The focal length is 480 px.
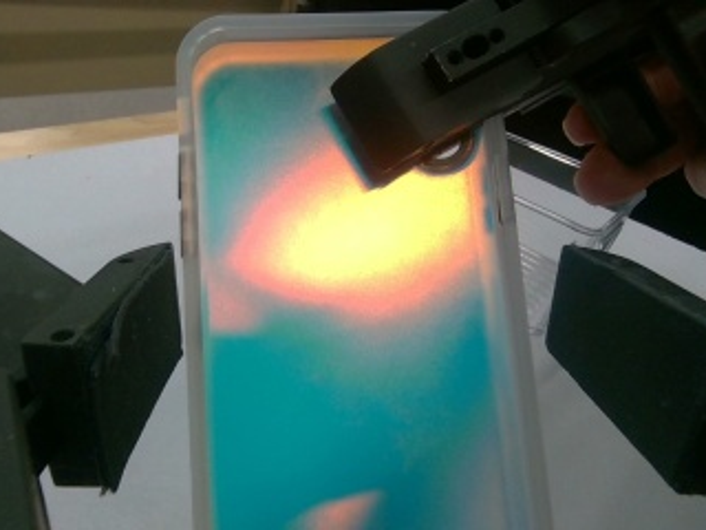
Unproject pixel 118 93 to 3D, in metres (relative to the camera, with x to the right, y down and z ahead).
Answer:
(-0.810, -0.590, 1.586)

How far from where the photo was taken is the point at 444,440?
8.7 centimetres

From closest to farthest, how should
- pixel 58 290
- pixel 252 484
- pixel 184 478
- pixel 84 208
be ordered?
pixel 252 484, pixel 184 478, pixel 58 290, pixel 84 208

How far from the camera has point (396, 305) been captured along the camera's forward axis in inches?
3.61

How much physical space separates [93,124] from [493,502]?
504mm

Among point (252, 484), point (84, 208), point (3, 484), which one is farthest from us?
point (84, 208)

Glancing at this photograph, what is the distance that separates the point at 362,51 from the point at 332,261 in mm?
46

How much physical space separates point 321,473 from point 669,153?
124 mm

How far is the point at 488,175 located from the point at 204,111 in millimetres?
59

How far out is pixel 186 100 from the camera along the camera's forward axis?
95 millimetres

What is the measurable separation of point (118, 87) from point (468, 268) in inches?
71.22

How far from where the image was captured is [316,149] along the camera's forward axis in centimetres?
9.7

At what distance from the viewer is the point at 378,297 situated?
9.2cm

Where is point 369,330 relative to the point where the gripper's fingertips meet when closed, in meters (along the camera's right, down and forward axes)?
(0.002, 0.010, -0.022)

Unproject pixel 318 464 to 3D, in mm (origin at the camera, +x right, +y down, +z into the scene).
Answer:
(-6, 35, 84)

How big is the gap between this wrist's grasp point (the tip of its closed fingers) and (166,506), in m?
0.124

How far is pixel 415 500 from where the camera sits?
0.277 ft

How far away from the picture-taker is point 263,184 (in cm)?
9.5

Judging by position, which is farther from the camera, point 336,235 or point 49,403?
point 336,235

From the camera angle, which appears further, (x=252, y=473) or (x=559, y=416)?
(x=559, y=416)

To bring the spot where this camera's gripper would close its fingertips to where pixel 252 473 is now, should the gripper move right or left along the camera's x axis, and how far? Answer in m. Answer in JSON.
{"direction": "left", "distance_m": 0.019}

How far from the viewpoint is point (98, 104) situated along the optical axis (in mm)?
1559

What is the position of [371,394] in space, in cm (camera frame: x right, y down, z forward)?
(0.3, 2.3, 8.8)

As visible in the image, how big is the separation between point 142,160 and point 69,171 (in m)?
0.055

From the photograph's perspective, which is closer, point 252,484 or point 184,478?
point 252,484

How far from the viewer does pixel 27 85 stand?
54.96 inches

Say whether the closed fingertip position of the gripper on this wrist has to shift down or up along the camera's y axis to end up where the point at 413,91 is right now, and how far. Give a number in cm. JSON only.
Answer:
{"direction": "up", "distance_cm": 3.8}
